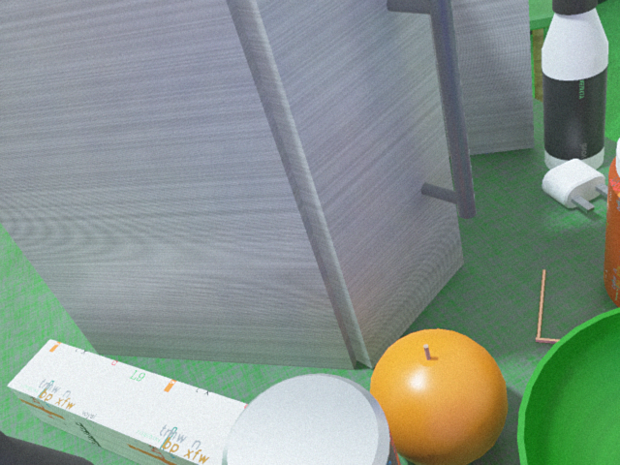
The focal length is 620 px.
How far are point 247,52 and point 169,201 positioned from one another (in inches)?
4.37

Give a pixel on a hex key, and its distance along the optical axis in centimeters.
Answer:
(541, 312), 41.4 centimeters

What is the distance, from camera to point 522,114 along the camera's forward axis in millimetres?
531

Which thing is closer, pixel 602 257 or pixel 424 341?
pixel 424 341

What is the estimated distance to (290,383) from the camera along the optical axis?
0.288m

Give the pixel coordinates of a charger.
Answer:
(574, 184)

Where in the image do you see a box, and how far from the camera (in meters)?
(126, 407), 0.390 meters

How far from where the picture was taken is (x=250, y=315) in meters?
0.410

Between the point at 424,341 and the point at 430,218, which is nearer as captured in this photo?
the point at 424,341

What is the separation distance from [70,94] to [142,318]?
182 mm

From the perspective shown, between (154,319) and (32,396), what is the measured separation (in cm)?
9.4

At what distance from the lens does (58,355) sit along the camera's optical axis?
44.4 cm

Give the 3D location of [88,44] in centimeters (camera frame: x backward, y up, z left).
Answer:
(-29.7, 9.0, 10.5)

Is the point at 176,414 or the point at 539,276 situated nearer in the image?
the point at 176,414

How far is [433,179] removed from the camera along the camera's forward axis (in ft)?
1.316

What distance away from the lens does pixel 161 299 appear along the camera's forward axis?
0.425 m

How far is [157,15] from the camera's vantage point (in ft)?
0.907

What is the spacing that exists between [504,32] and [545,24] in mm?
903

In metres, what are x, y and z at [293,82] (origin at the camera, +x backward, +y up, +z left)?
(-0.288, 0.069, 0.008)

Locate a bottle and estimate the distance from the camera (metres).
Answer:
(574, 84), 0.461 metres

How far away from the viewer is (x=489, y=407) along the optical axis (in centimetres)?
31.8
